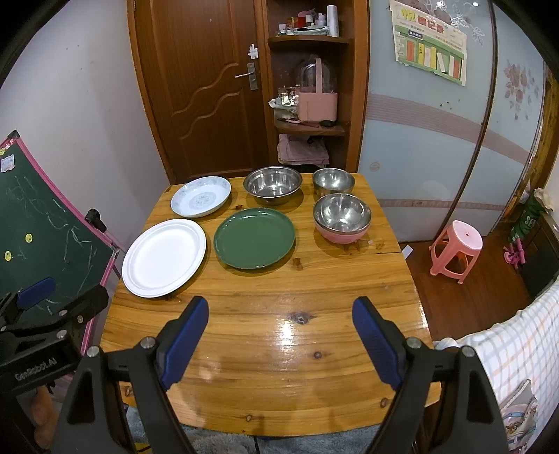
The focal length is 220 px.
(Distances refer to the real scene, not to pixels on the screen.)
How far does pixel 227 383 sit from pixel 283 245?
28.9 centimetres

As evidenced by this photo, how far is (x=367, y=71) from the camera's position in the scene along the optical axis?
541 mm

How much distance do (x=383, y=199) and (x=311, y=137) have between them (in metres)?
0.599

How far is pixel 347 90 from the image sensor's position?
0.656 metres

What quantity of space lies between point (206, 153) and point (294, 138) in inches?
27.45

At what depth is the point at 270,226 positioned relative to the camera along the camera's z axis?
0.484 m

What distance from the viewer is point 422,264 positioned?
1159mm

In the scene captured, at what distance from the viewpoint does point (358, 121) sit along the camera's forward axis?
699 millimetres

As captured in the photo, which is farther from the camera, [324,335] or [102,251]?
[102,251]

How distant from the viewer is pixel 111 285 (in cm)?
86.8

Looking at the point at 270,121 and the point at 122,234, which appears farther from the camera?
the point at 270,121

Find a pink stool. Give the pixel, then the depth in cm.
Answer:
(455, 250), 92.1 cm

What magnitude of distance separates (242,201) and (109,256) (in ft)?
1.843

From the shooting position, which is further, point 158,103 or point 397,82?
point 158,103

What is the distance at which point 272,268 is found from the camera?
42.0 centimetres

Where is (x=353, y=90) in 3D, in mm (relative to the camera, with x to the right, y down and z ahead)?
(268, -552, 608)

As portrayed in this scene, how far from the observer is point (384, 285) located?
375 mm

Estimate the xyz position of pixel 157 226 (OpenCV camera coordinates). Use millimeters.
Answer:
(-328, -37, 502)
